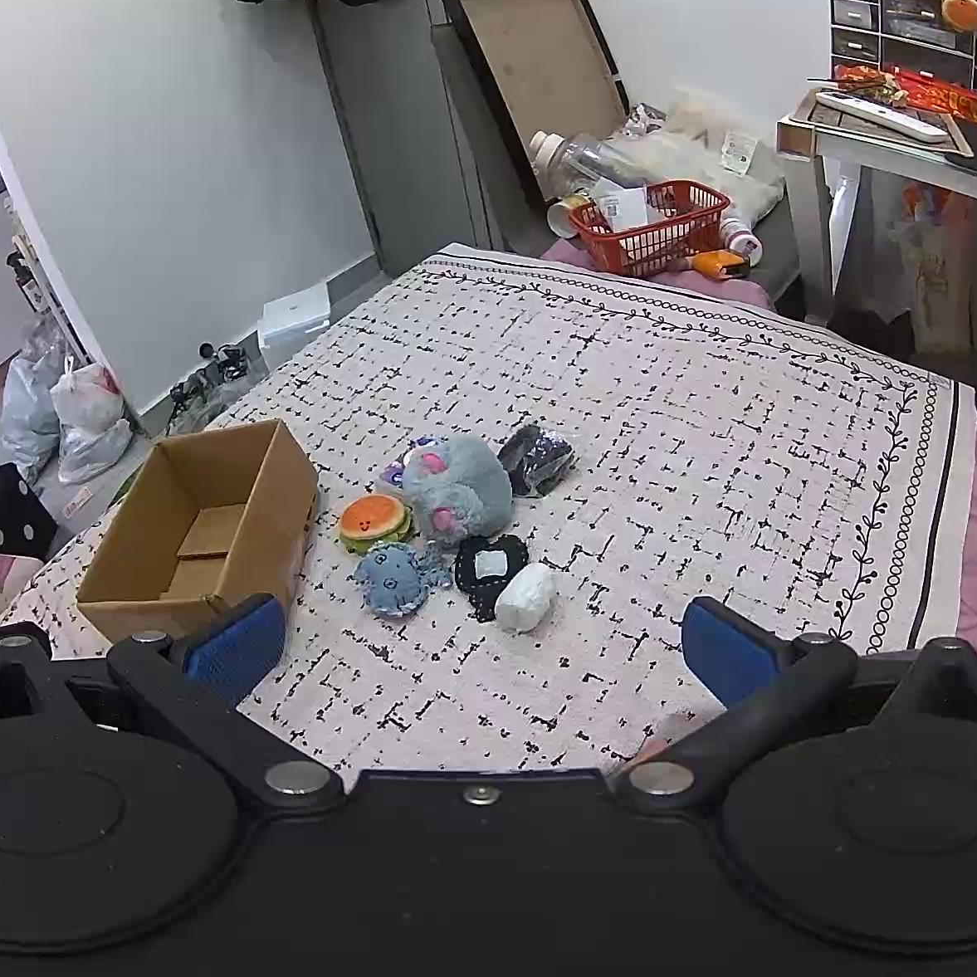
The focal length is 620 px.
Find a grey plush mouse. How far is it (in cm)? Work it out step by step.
Pixel: (456, 485)
Opposite edges: (411, 506), (506, 473)
Size in the image = sqrt((506 - 411)^2 + (506 - 473)^2) = 101 px
True size: about 8.1 cm
Distance from the camera = focal length * true size / size in the image = 620 * 8.1 / 101 = 49.7 cm
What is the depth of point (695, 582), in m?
0.42
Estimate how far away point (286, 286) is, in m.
1.71
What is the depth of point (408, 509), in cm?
52.6
